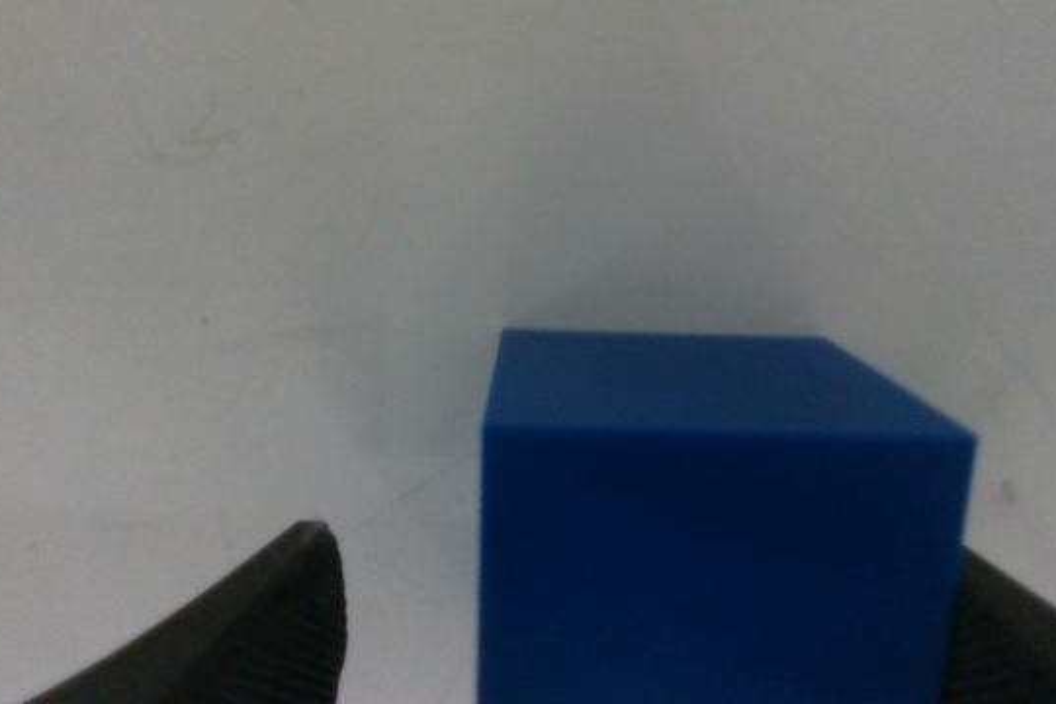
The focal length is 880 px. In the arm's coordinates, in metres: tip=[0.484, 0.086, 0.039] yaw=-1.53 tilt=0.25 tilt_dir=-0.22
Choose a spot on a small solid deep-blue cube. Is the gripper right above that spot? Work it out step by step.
Small solid deep-blue cube: pixel (728, 482)
Spot straight below the gripper: (606, 594)
Error right in the picture ~ 0.011 m
Error up in the picture ~ 0.021 m
Picture right, in the arm's axes = (cos(yaw), sin(yaw)) = (cos(-1.53), sin(-1.53)) = (0.041, -0.999)
Picture up, in the arm's axes = (-sin(yaw), cos(yaw)) = (0.999, 0.041)
Move = error right * picture right + error up * picture up = 0.011 * (0.041, -0.999) + 0.021 * (0.999, 0.041) = (0.021, -0.010) m
Goal = tip + move = (0.484, 0.086) + (0.021, -0.010) = (0.505, 0.076) m
Distance to move = sqrt(0.021**2 + (-0.010)**2) = 0.023 m
Lined up (within 0.02 m)? 0.023 >= 0.02, so no
